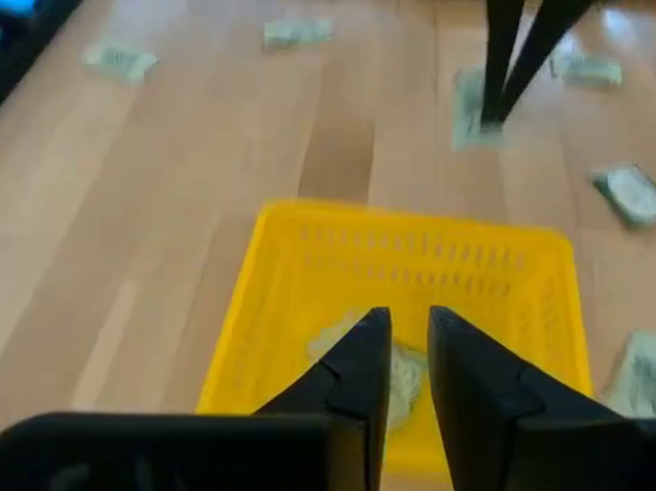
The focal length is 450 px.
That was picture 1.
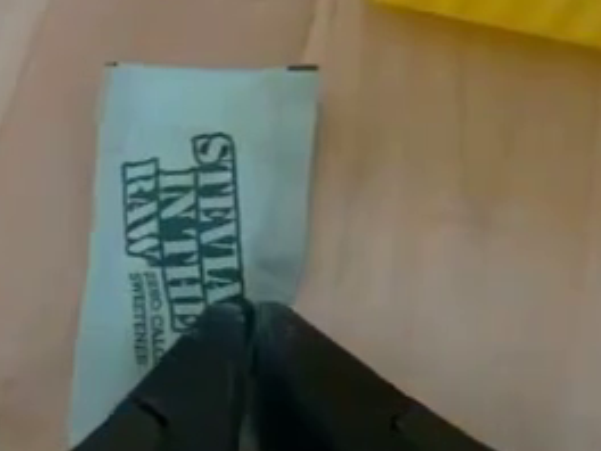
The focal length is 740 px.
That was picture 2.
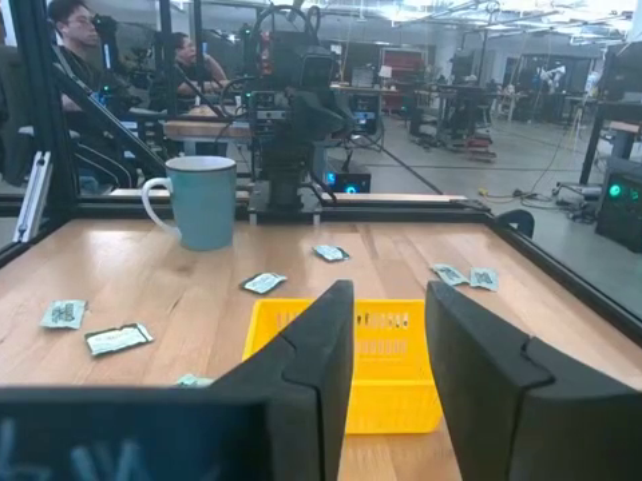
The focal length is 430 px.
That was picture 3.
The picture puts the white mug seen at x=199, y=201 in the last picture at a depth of 60 cm.
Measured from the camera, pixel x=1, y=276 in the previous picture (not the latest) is 10 cm away.
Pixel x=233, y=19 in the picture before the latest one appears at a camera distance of 11 cm.
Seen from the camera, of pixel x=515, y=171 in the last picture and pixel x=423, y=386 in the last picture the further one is pixel x=515, y=171 in the last picture.
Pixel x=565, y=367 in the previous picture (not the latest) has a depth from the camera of 10 cm.
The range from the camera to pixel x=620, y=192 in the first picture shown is 29 cm.
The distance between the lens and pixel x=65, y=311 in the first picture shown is 27 cm.
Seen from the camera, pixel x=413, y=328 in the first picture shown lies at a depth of 24 cm.
